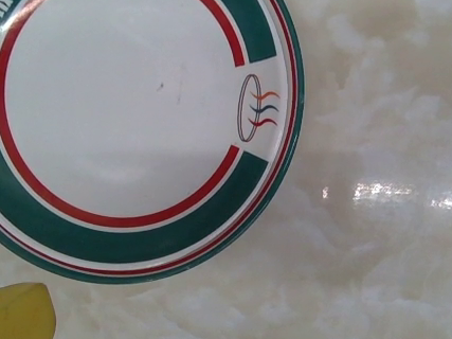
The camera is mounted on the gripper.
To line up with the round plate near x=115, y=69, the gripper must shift left.
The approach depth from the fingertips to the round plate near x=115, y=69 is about 16.3cm.
